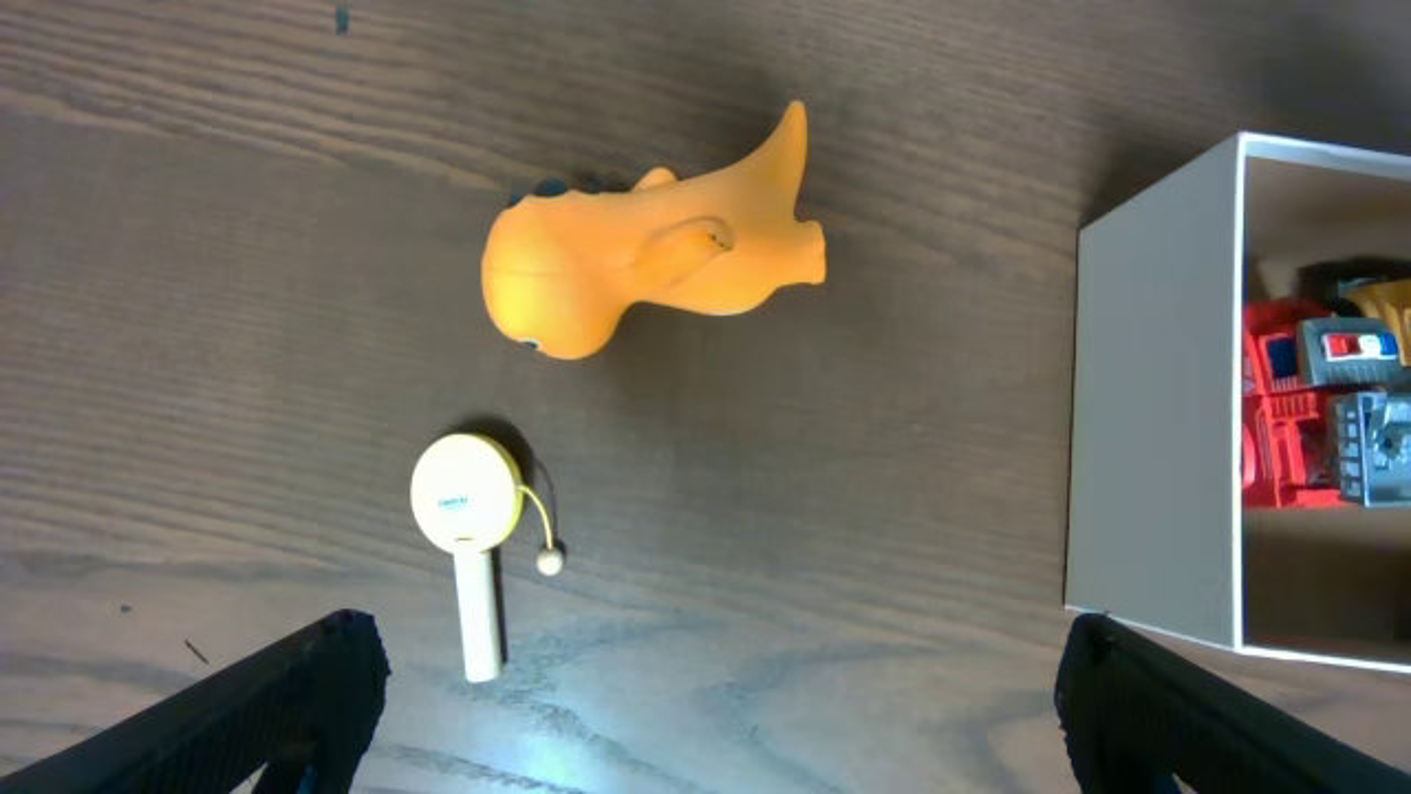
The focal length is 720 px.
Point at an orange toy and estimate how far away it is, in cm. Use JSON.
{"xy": [697, 243], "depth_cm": 26.1}
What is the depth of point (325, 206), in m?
0.328
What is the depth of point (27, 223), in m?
0.316
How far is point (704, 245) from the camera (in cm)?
26.0
